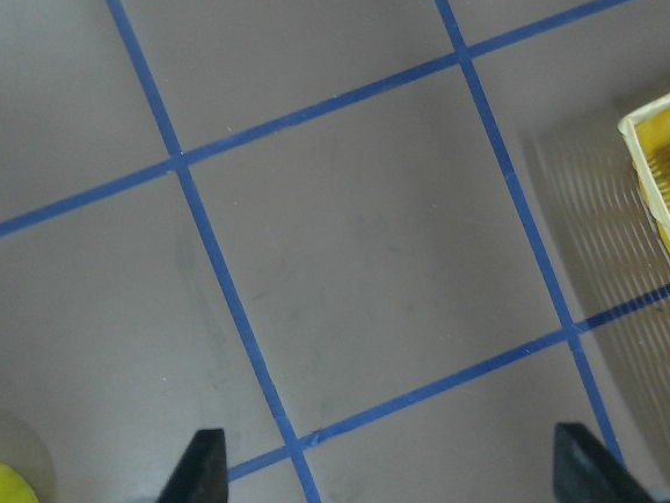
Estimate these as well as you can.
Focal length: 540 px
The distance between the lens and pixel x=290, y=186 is 41.6 cm.
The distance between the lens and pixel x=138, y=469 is 41.5 cm.
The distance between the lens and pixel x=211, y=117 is 41.2 cm.
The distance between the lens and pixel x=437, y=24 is 42.0 cm.
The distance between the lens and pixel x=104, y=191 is 40.8 cm.
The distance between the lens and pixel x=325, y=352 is 42.1 cm.
